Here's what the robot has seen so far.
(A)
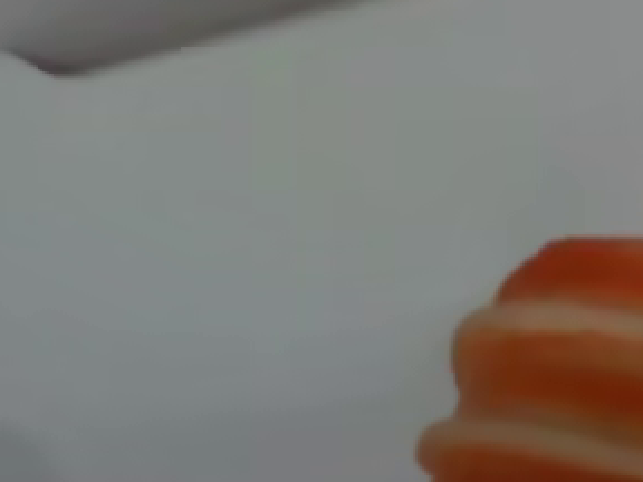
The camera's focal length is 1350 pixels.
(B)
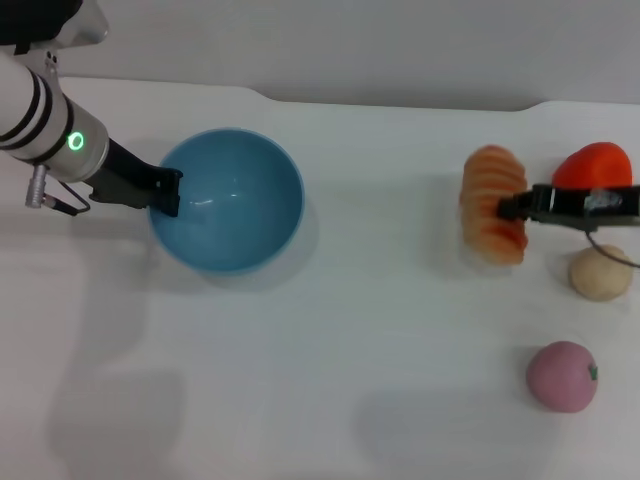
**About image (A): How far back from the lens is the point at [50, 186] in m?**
0.420 meters

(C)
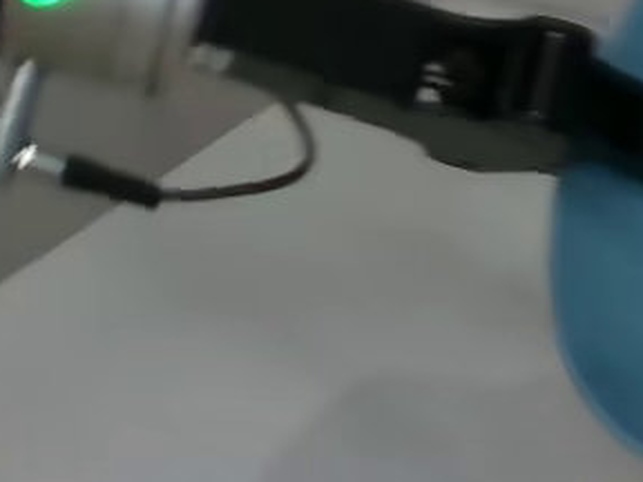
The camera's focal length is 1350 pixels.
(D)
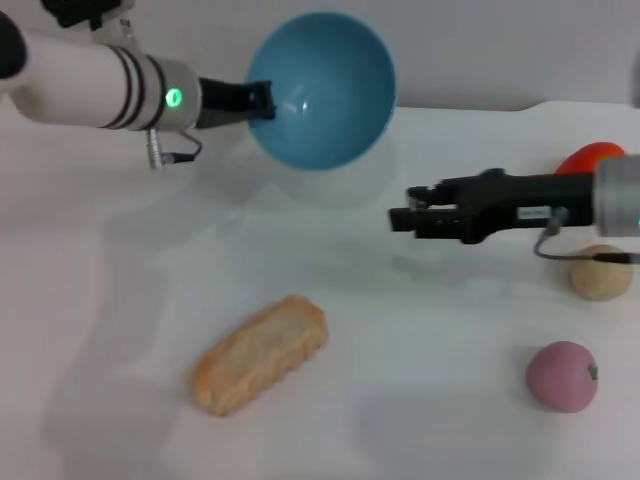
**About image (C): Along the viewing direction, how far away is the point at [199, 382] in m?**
0.584 meters

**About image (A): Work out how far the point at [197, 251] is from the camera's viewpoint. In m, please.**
0.370 meters

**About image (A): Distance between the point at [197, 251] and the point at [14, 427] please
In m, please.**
0.074 meters

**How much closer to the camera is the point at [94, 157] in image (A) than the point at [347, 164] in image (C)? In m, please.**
0.272 meters

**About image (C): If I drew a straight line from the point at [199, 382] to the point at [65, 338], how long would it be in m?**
0.109 meters

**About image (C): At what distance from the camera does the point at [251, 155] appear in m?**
0.742 meters

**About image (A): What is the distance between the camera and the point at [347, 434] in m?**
0.317 meters

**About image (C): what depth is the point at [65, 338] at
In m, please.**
0.664 meters

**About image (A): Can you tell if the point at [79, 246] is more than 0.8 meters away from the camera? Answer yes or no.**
no

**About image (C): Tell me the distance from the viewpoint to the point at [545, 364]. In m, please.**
0.502 meters

